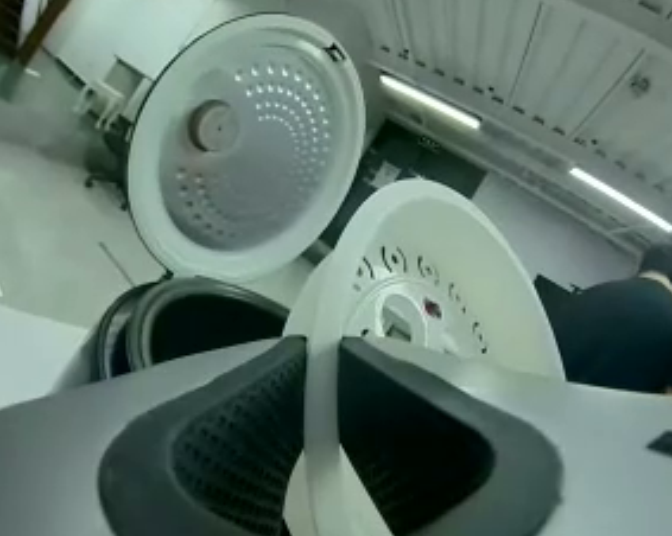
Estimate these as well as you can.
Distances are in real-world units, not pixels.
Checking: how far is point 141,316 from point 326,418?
About 0.17 m, straight-line.
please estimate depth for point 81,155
2.66 m or so.
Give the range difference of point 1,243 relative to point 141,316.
Close to 1.16 m.
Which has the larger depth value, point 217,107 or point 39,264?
Point 39,264 is more distant.
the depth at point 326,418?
It's roughly 0.11 m from the lens.
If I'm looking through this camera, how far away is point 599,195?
Point 599,195 sits about 3.70 m away.
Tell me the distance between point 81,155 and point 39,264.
1.70 m
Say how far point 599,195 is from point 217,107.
Looks like 4.76 m.
